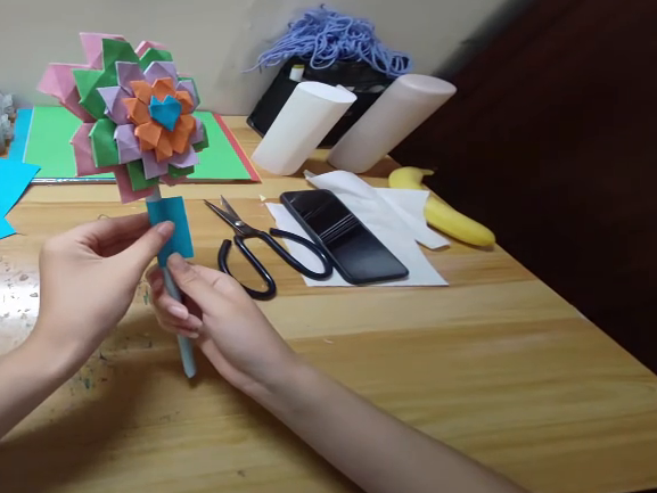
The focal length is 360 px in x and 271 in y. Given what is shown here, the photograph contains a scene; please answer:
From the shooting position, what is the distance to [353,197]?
1.747 feet

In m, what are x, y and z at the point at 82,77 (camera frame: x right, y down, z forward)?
(-0.104, -0.107, 0.135)

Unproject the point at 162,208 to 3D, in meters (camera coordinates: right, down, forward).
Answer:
(-0.096, -0.027, 0.229)

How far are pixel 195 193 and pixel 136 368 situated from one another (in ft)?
0.84

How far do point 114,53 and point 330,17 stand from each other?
401mm

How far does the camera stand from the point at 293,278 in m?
0.42

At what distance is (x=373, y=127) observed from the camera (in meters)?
0.54

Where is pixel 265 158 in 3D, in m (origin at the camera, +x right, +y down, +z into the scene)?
(-0.064, -0.152, 0.512)

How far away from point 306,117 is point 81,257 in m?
0.36

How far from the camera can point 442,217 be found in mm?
569

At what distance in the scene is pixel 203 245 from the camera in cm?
39.4

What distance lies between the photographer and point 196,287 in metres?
0.25

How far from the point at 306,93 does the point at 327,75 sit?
88 millimetres

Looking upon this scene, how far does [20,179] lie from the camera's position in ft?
1.03

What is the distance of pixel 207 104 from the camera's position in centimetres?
55.4

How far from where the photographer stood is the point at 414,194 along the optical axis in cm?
57.7

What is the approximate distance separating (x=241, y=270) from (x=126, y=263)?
203 millimetres

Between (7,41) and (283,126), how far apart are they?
388 millimetres
